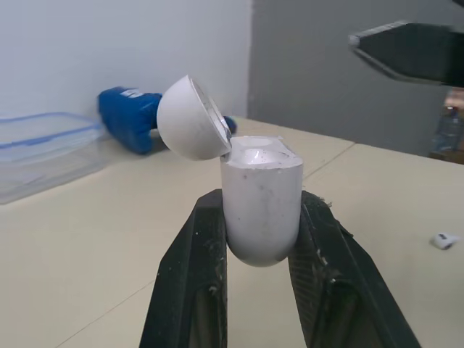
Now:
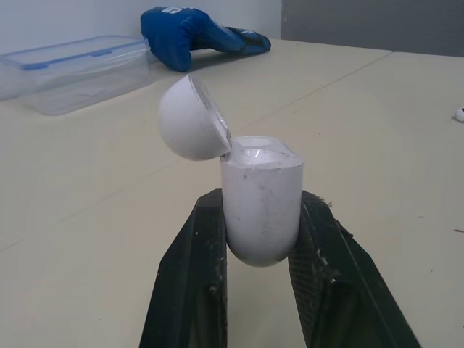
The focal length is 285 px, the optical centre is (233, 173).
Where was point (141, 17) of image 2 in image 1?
[99, 96]
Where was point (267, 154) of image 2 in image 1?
moved
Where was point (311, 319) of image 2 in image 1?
on the gripper
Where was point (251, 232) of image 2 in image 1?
moved
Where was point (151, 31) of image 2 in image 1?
[108, 112]
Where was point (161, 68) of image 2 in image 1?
[117, 149]
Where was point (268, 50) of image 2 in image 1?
[232, 133]
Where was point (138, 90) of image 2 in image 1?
[85, 178]
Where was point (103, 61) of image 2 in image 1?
[44, 148]
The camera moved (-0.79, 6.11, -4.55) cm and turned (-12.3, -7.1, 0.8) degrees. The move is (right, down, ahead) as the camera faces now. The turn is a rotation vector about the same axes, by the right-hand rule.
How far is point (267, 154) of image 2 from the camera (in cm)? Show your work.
Match in image 1: it moved, so can't triangulate
Depth by eye ≈ 7.1 cm
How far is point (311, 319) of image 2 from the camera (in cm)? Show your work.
Match in image 1: it moves with the camera, so can't triangulate
Depth by eye ≈ 6.6 cm
